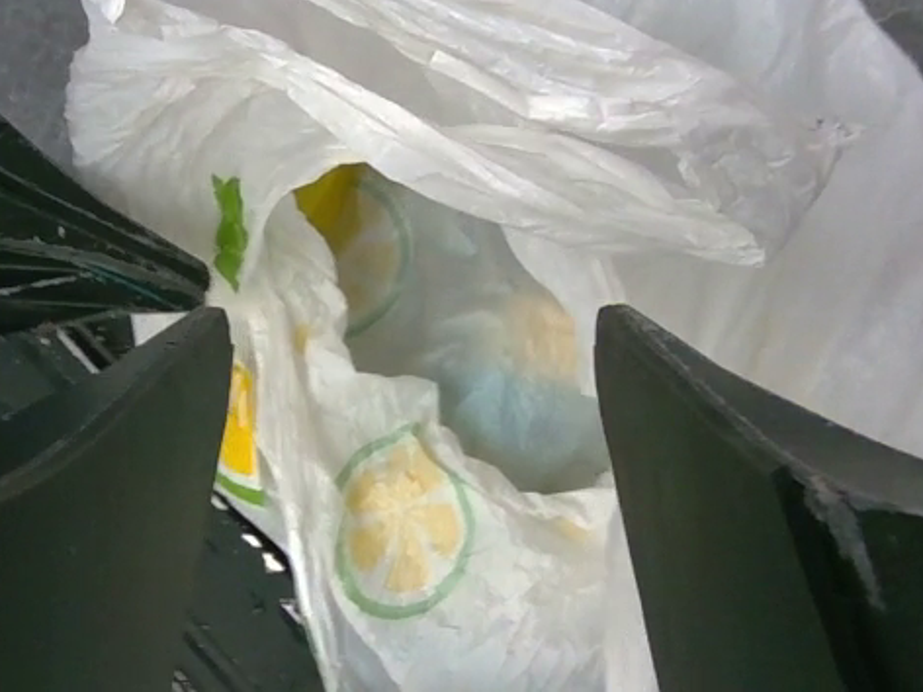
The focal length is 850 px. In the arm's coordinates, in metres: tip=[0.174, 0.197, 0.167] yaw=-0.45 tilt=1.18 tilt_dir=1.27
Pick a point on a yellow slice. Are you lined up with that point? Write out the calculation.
Yellow slice: pixel (403, 534)
Where the gripper would land, going straight down: (570, 384)
Error right in the image ≈ -0.051 m
Error up in the image ≈ -0.047 m
Image right, in the arm's axes = (cos(yaw), sin(yaw)) = (cos(-0.45), sin(-0.45)) = (0.900, -0.435)
Image up, in the arm's axes = (-sin(yaw), cos(yaw)) = (0.435, 0.900)
Move = error right × image right + error up × image up = -0.051 × (0.900, -0.435) + (-0.047) × (0.435, 0.900) = (-0.066, -0.020) m
New position = tip + move = (0.174, 0.197) + (-0.066, -0.020) = (0.108, 0.177) m
Distance to move = √((-0.066)² + (-0.020)²) = 0.069 m
Lined up (within 0.02 m)? 0.069 ≥ 0.02, so no
